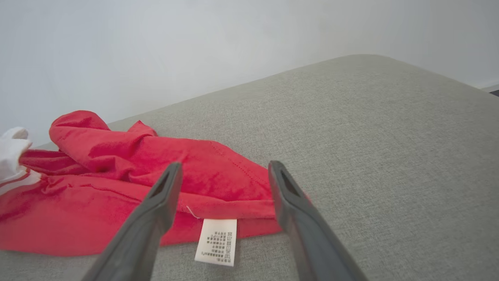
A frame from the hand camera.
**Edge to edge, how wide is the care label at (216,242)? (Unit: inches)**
1.1 inches

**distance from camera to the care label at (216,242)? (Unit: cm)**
16.1 centimeters

